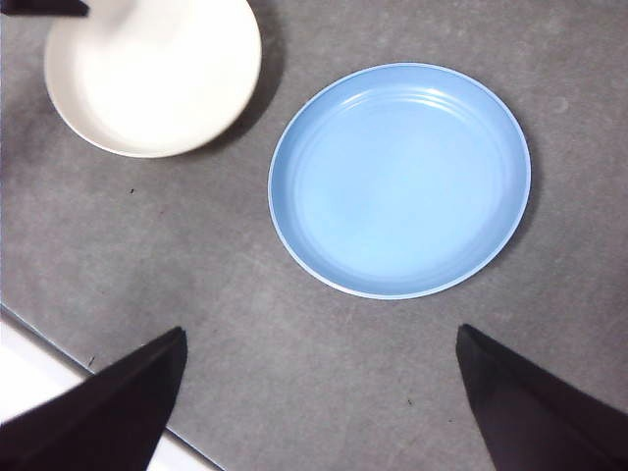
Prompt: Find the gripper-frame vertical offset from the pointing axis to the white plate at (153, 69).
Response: up 0.065 m

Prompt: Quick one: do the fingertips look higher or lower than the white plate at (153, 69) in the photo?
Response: lower

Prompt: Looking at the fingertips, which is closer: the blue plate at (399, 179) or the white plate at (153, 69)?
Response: blue plate

